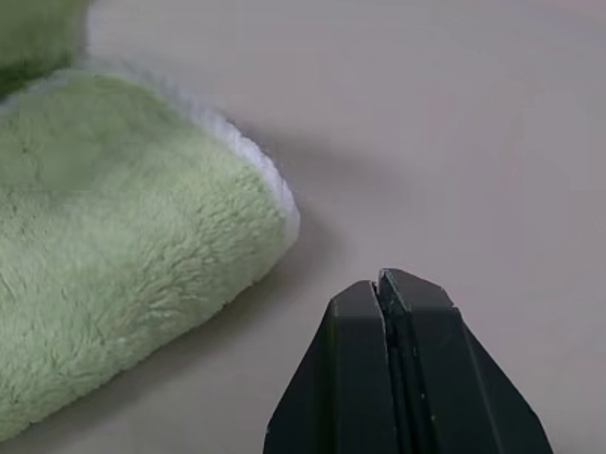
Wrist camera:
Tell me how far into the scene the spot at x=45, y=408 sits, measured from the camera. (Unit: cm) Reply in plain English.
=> In camera coordinates, the spot at x=45, y=408 has a depth of 14.4 cm.
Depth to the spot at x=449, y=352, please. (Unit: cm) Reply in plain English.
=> Seen from the camera, the spot at x=449, y=352 lies at a depth of 6.8 cm.
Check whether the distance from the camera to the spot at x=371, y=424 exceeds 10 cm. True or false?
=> False
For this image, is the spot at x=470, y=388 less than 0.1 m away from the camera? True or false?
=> True
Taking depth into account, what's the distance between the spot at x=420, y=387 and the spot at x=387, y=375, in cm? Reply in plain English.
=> The distance of the spot at x=420, y=387 from the spot at x=387, y=375 is about 0.4 cm.
